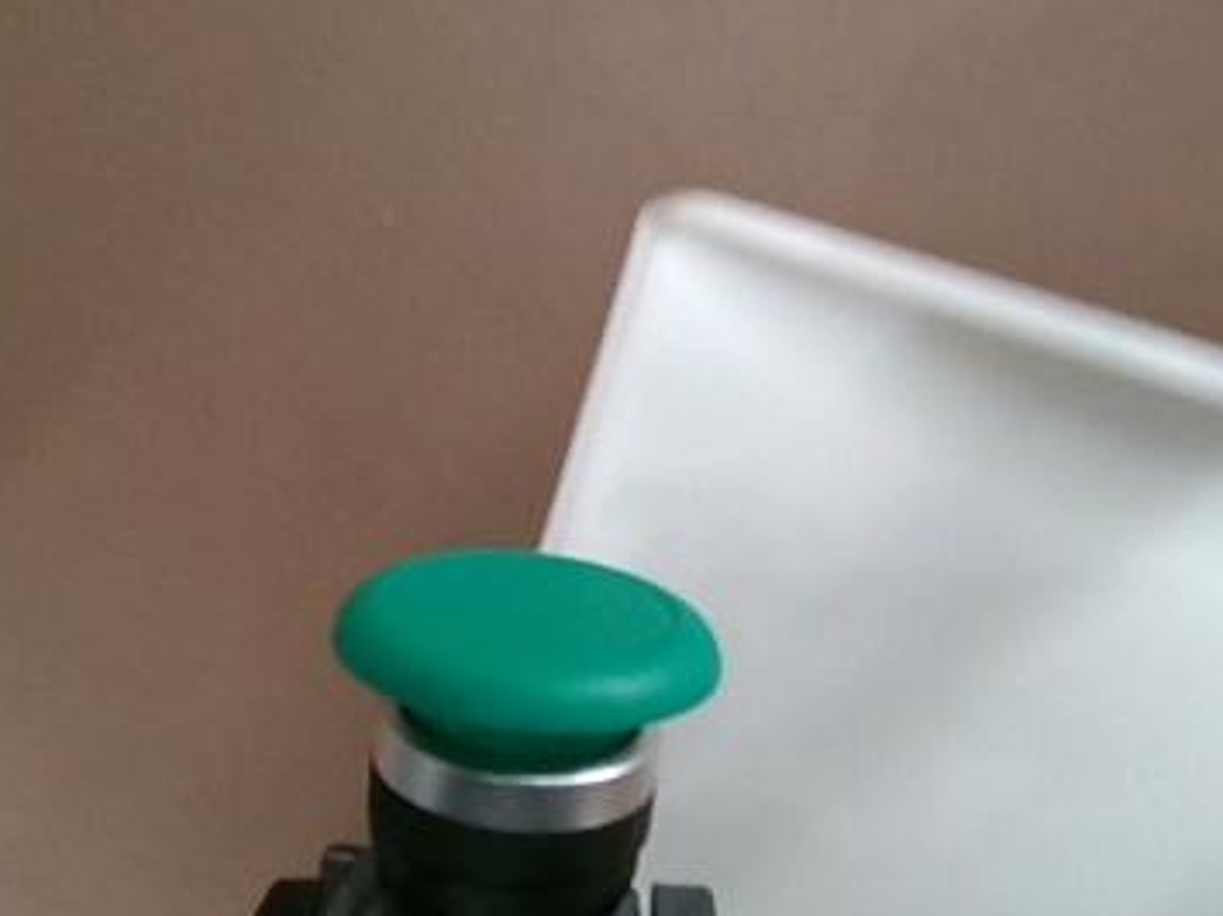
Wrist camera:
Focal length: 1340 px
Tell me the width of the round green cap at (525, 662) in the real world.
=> Something like 1.5 inches.
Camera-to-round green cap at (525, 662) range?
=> Approximately 5.3 inches.
